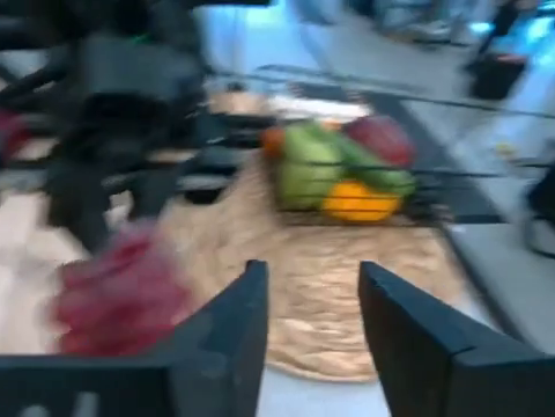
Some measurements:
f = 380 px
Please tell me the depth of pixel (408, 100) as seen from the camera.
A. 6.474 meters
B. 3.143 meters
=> B. 3.143 meters
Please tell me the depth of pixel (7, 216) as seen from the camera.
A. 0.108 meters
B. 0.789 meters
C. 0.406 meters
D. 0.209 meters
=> C. 0.406 meters
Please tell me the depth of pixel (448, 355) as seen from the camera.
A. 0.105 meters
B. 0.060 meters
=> B. 0.060 meters
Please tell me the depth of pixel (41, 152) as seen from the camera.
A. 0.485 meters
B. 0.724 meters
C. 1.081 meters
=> A. 0.485 meters
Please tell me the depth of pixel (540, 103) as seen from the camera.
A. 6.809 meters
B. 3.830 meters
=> B. 3.830 meters
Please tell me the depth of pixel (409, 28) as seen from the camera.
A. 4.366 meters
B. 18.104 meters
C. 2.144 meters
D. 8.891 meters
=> A. 4.366 meters
